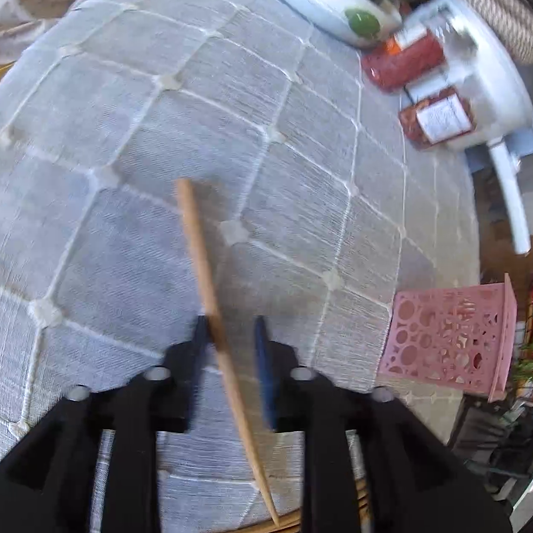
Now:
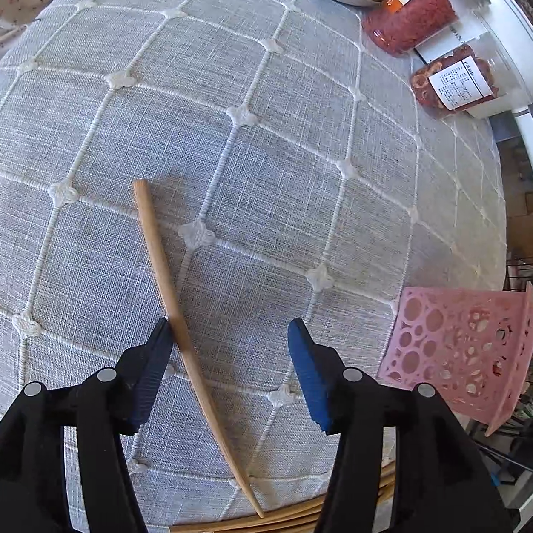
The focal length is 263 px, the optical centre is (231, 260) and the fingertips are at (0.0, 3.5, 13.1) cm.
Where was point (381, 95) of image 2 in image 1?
[376, 128]
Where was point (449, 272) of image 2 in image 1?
[431, 284]
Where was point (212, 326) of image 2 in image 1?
[244, 320]
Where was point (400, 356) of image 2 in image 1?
[398, 351]
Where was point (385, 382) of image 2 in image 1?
[384, 379]
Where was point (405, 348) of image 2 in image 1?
[402, 344]
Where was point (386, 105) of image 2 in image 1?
[380, 136]
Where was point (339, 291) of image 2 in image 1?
[348, 292]
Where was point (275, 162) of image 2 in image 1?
[298, 177]
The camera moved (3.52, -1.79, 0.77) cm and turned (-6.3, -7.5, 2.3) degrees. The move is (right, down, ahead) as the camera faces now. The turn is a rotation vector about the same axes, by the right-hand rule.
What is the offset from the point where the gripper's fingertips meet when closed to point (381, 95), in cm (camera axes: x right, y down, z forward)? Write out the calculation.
Match in image 1: (376, 128)
Lens distortion: large, but it has little effect on this depth
Corrected for the turn = (376, 128) rotated by (6.3, 7.5, -2.3) degrees = (430, 68)
Shift in x = 430 - 381 = 49 px
Pixels from centre = 430 - 231 = 199 px
Depth = (focal length * move right - pixels from centre * move ahead) / shift = (263 * 3.52 - 199 * 0.77) / 49 = (925.76 - 153.23) / 49 = 772.53 / 49 = 15.8 cm
Right of the camera: about 12.3 cm
Down from the camera: about -13.5 cm
From the fingertips = (right, down, depth) - fingertips = (12.3, -13.5, 15.8) - (0.0, 3.5, 13.1) = (12.3, -17.0, 2.7) cm
Is that point where the fingertips would close? no
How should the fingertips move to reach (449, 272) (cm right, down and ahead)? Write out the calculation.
Match in image 1: (431, 284)
Lens distortion: large, but it has little effect on this depth
Corrected for the turn = (431, 284) rotated by (6.3, 7.5, -2.3) degrees = (491, 246)
Shift in x = 491 - 449 = 42 px
Pixels from centre = 491 - 231 = 260 px
Depth = (focal length * move right - pixels from centre * move ahead) / shift = (263 * 3.52 - 260 * 0.77) / 42 = (925.76 - 200.2) / 42 = 725.56 / 42 = 17.3 cm
Right of the camera: about 19.2 cm
Down from the camera: about 1.1 cm
From the fingertips = (right, down, depth) - fingertips = (19.2, 1.1, 17.3) - (0.0, 3.5, 13.1) = (19.2, -2.4, 4.2) cm
Is that point where the fingertips would close? no
